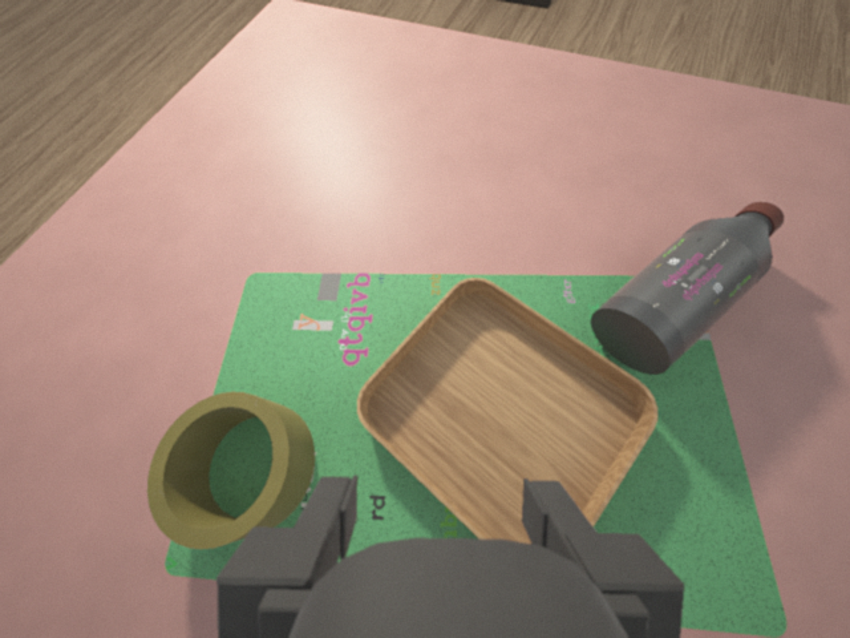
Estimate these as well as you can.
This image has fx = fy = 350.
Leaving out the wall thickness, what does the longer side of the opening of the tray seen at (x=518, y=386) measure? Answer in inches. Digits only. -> 7
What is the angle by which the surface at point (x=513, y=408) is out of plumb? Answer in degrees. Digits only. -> 90
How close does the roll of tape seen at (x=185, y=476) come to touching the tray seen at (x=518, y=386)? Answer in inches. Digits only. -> 2
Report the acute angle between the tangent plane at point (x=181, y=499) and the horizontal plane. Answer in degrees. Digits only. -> 90
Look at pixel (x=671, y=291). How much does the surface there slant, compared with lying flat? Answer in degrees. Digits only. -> 11
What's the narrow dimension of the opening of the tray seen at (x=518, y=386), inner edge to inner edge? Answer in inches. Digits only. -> 6
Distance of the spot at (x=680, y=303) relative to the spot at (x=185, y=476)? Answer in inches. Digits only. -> 15
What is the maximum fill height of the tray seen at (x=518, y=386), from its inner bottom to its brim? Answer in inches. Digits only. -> 1
